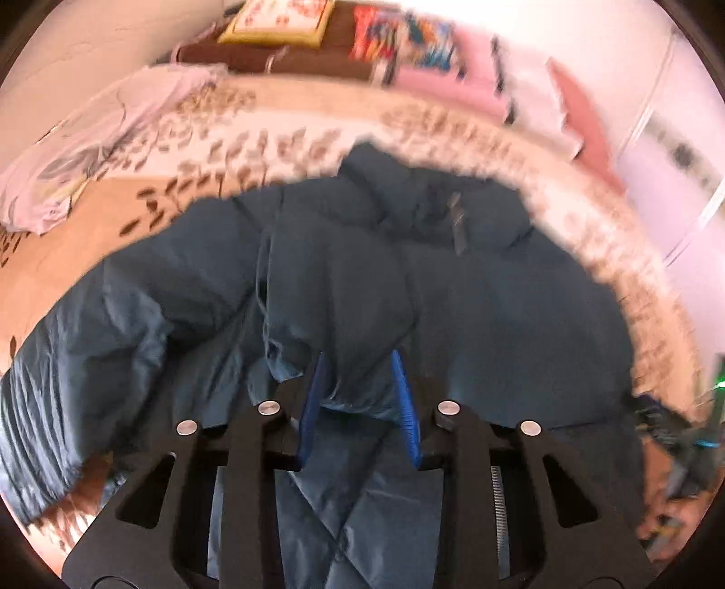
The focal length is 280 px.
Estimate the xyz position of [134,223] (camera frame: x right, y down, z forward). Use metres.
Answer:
(-0.255, -0.077, 0.232)

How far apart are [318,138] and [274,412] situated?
0.406 m

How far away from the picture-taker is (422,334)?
0.570 ft

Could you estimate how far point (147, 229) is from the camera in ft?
0.755

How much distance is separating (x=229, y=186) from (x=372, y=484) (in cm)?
32.1

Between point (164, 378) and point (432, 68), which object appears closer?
point (164, 378)

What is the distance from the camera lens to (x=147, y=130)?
0.352 metres

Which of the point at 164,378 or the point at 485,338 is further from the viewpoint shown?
the point at 485,338

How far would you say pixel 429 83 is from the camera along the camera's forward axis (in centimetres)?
61.7

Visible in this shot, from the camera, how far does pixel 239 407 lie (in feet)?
0.454

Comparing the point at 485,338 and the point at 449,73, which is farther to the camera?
the point at 449,73

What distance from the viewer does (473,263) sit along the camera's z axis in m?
0.230

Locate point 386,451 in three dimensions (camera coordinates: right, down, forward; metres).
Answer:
(0.018, 0.100, 0.151)

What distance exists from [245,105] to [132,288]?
1.590 ft

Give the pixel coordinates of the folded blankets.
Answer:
(408, 41)

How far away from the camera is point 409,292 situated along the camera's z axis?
0.607 ft

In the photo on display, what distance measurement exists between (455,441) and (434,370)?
0.337 ft

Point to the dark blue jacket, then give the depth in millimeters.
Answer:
(476, 294), 208 millimeters

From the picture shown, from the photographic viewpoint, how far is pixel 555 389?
0.184 metres
